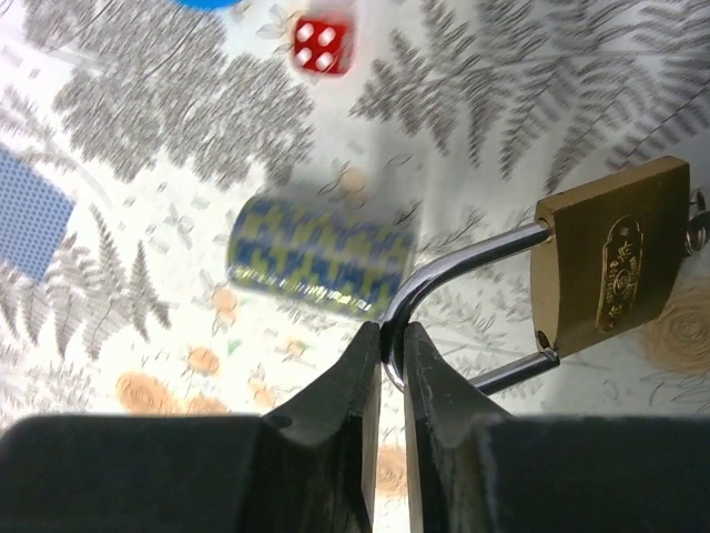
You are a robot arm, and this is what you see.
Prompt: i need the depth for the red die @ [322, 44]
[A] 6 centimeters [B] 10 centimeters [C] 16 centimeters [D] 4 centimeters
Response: [C] 16 centimeters

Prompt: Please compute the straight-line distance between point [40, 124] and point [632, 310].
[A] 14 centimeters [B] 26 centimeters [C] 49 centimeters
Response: [B] 26 centimeters

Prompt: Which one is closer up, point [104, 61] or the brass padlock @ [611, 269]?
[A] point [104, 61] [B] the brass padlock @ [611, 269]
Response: [B] the brass padlock @ [611, 269]

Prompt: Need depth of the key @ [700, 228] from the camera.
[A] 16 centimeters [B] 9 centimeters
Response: [A] 16 centimeters

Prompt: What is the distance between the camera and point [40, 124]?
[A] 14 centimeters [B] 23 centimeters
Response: [B] 23 centimeters

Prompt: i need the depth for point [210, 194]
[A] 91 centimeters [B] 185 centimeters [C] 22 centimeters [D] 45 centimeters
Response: [C] 22 centimeters

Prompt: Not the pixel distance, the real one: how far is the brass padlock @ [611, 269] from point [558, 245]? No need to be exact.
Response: 2 centimeters

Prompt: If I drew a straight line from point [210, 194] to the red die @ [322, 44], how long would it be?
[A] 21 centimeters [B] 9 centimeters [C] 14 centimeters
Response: [B] 9 centimeters

